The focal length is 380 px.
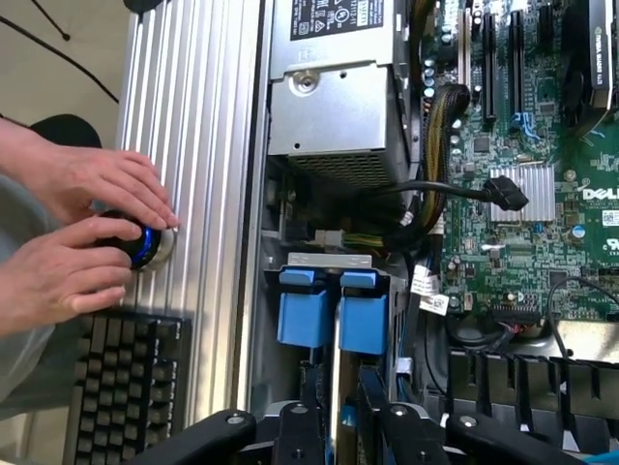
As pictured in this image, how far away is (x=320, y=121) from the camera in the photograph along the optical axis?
7.78 inches

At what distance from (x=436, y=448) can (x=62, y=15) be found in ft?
7.880

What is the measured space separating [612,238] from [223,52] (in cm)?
41.6

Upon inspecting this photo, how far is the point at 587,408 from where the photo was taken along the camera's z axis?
20.5cm

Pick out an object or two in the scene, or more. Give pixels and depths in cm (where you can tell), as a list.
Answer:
- blue ring (143, 250)
- black keyboard (121, 388): 37.3 cm

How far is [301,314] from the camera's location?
0.197 metres

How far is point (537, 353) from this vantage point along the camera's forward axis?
0.955ft

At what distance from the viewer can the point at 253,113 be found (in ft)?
0.677

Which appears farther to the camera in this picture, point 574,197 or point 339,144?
point 574,197

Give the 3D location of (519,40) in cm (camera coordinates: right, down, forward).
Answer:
(17.0, -15.8, 30.3)

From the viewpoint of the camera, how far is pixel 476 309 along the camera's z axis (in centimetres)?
29.7

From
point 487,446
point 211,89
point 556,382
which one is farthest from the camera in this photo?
point 211,89

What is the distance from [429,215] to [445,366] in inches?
5.39

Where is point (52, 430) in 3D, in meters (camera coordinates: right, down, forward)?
(-1.019, 0.770, 1.498)

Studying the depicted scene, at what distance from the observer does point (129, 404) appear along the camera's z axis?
367mm

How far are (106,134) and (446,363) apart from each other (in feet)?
5.488

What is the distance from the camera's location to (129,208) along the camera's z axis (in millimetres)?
361

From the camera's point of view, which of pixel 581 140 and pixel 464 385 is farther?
pixel 581 140
